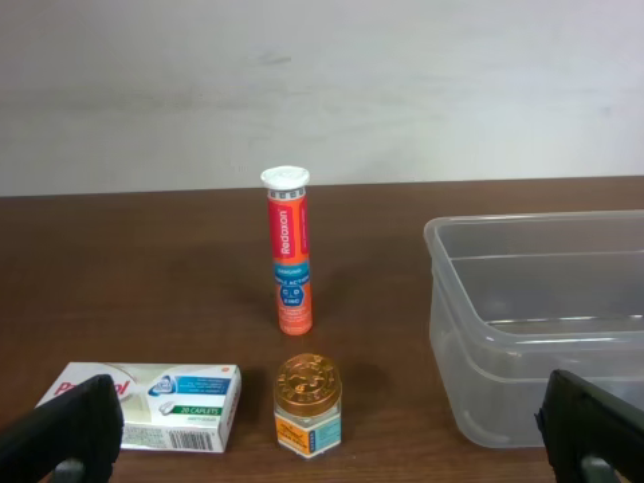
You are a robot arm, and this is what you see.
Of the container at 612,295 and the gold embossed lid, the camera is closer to the gold embossed lid.
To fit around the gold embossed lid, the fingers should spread 3.8 cm.
